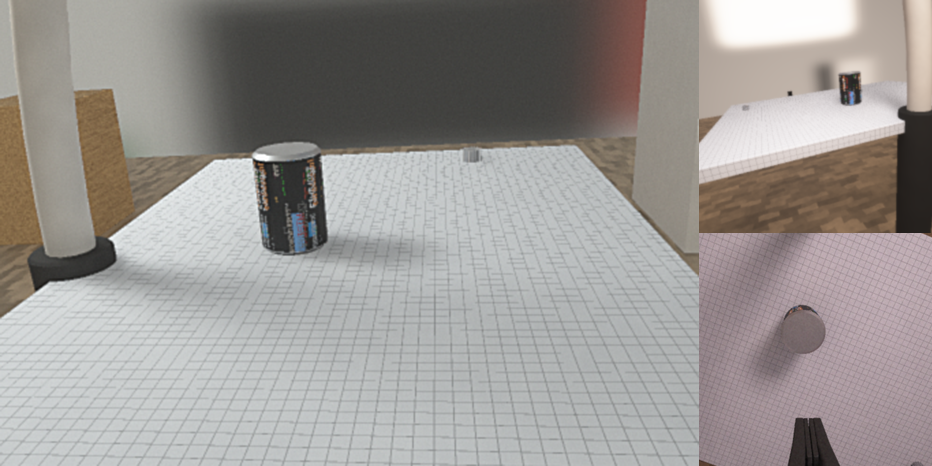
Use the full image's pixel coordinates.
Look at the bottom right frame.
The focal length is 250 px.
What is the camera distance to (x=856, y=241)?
0.475 m

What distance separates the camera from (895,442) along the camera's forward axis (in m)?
0.595

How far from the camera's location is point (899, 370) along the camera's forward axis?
0.551 meters

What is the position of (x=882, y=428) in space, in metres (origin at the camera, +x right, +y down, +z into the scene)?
(0.147, 0.175, 0.583)

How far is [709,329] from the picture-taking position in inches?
19.45

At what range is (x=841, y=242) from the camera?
1.551ft

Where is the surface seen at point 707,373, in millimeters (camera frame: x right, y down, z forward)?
(-235, 53, 519)

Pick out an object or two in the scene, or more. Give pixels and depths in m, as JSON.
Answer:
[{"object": "can", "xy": [802, 329], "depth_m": 0.399}]

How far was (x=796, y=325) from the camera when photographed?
1.301 ft

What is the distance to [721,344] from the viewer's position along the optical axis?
505mm

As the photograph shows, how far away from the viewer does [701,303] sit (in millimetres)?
479
